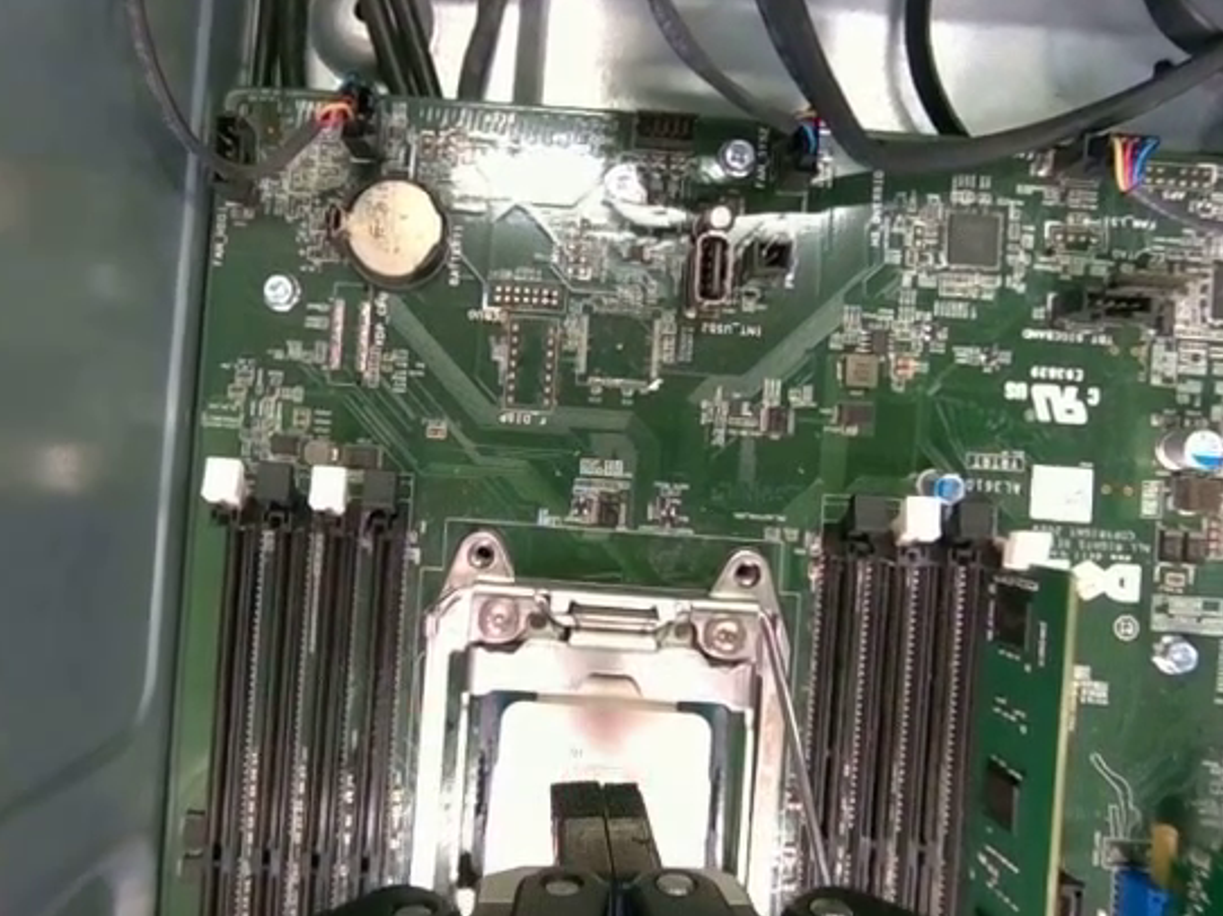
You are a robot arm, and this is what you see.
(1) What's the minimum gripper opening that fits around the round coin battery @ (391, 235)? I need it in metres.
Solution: 0.020 m
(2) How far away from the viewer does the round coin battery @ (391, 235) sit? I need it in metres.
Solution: 0.183 m
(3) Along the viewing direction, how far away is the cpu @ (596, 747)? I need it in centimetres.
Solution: 18.0 cm
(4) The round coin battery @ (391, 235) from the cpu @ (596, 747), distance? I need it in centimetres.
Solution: 11.2 cm
